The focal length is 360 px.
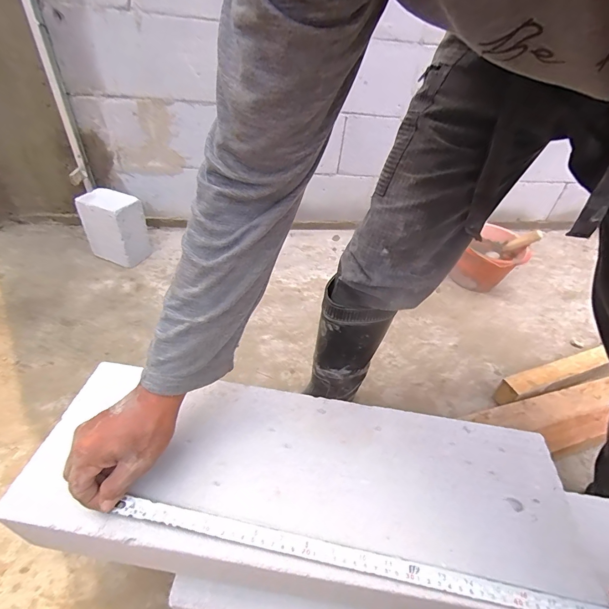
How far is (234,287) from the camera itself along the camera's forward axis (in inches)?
12.88

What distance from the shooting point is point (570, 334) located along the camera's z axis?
1.107m

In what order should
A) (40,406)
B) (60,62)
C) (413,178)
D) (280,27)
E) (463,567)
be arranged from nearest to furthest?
1. (280,27)
2. (463,567)
3. (413,178)
4. (40,406)
5. (60,62)

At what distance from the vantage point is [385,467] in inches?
16.36

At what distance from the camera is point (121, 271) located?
113.8 centimetres

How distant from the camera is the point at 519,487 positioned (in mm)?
413

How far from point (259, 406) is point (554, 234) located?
1731 millimetres

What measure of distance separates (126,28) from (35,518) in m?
1.170

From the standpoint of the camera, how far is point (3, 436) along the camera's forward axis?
2.344ft

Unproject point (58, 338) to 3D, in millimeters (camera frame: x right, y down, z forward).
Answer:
(-629, 87, 912)

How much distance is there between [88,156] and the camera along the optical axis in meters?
1.153

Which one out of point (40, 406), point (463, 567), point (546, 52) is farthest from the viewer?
point (40, 406)

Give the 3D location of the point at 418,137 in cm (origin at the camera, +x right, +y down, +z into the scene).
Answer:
(13.7, -20.1, 42.9)

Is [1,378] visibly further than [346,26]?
Yes

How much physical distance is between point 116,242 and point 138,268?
0.330 ft

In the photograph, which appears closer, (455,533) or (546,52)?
(546,52)

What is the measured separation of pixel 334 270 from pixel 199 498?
97.3 cm

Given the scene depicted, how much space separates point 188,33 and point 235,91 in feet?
3.543

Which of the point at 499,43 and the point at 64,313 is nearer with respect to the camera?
the point at 499,43

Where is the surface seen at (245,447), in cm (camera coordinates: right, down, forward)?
(-6.9, 16.9, 42.0)

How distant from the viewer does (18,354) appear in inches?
33.73

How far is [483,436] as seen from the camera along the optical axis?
1.497ft

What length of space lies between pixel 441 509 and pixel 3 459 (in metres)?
0.789
